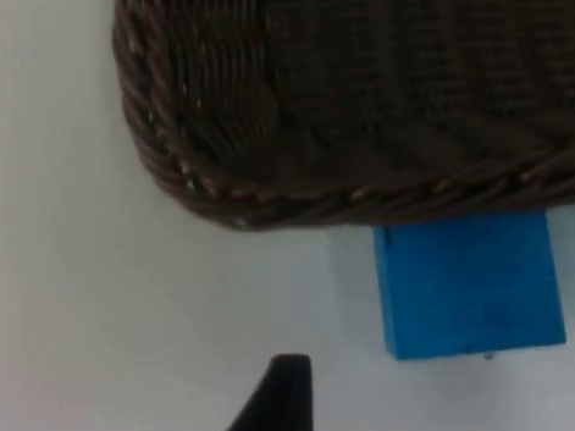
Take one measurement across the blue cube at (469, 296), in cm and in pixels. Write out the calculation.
Real size ≈ 3.9 cm
Endpoints: (459, 217), (477, 353)
Size in the image = √((477 − 459)² + (353 − 217)²) = 137 px
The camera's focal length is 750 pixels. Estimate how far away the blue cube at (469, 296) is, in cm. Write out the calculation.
Distance from the camera = focal length × real size / size in the image = 750 × 3.9 / 137 = 21.4 cm
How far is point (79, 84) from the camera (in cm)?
28.1
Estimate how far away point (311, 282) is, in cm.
26.8
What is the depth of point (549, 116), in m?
0.262
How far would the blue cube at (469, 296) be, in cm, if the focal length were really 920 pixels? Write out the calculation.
Distance from the camera = focal length × real size / size in the image = 920 × 3.9 / 137 = 26.2 cm
